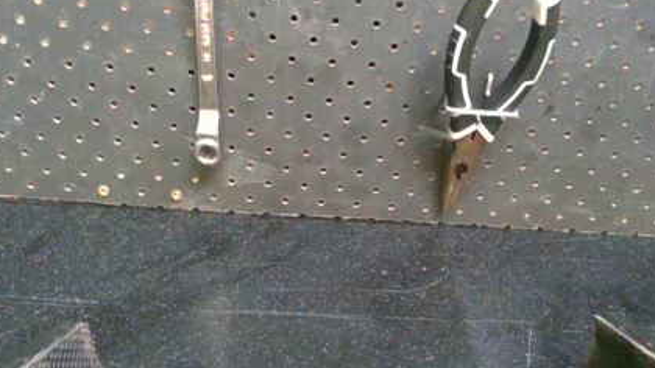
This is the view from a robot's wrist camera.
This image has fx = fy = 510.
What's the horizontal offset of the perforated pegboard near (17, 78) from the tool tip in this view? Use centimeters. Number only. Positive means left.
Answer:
21.6
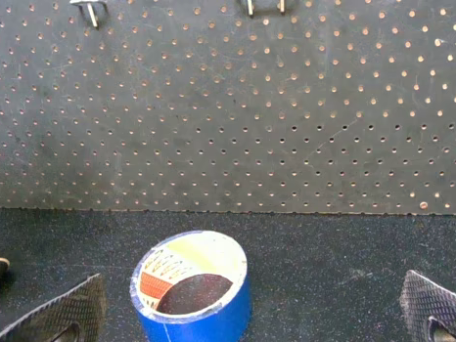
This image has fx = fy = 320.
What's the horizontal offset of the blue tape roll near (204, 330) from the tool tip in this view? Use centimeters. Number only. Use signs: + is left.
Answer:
3.3
